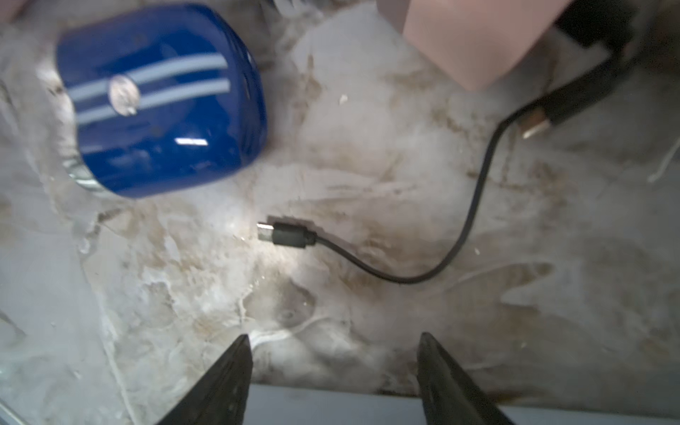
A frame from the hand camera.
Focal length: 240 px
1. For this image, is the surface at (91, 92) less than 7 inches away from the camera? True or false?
true
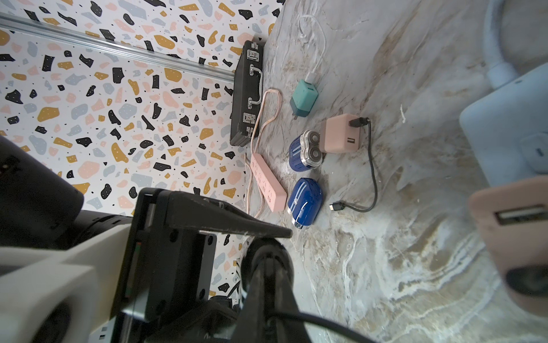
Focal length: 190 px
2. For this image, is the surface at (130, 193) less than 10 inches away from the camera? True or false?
false
